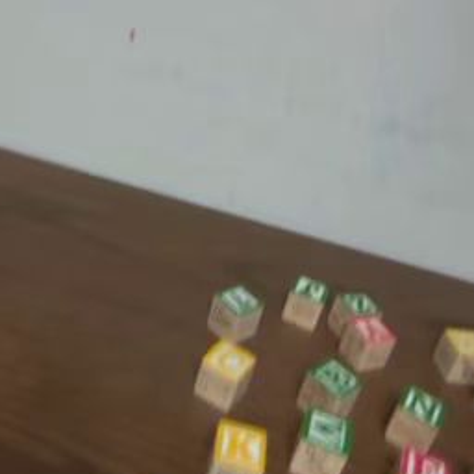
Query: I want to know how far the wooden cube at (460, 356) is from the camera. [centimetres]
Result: 48.5
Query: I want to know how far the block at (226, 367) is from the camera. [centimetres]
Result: 41.3
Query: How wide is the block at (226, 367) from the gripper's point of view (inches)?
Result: 1.3
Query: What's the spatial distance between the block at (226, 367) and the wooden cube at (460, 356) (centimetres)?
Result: 20.5
